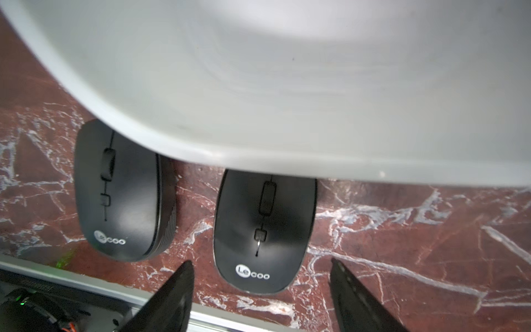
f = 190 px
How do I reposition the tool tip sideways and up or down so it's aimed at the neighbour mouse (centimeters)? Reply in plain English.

Lining the jaws up with the neighbour mouse requires a translation of 8.2 centimeters left and 2.4 centimeters up.

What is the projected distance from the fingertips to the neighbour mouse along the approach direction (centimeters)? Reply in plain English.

To be level with the neighbour mouse, the gripper must still advance 2.4 centimeters.

